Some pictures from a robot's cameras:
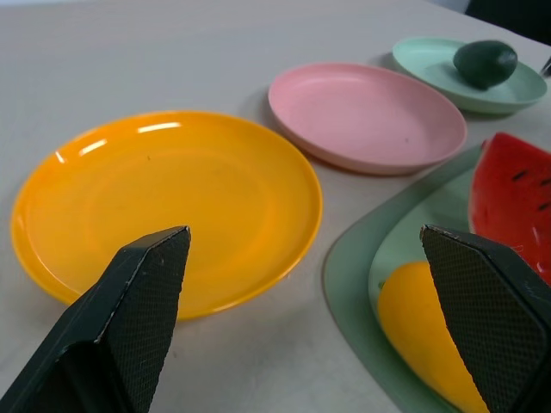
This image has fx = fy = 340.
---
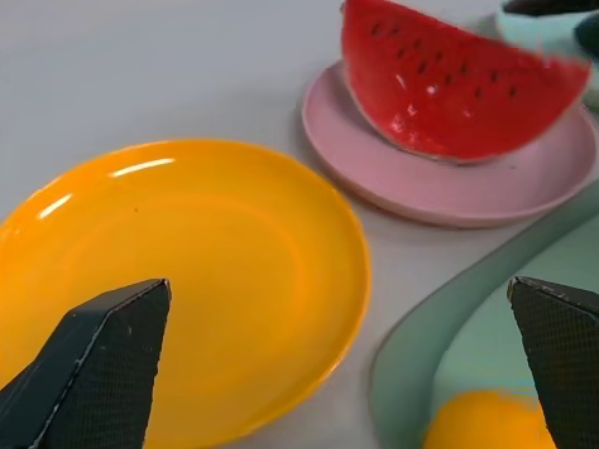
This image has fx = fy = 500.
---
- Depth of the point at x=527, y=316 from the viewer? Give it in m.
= 0.096
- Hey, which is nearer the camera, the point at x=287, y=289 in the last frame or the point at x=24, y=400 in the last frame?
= point at x=24, y=400 in the last frame
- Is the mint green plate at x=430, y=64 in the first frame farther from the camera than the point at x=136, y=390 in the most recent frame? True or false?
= True.
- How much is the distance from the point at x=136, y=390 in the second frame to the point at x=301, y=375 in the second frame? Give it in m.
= 0.145
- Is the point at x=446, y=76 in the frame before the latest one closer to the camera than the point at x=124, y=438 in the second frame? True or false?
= False.
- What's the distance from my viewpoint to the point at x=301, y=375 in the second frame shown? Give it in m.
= 0.217
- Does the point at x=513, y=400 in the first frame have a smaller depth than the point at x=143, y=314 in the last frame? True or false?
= True.
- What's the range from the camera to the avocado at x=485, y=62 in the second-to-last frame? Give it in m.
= 0.411
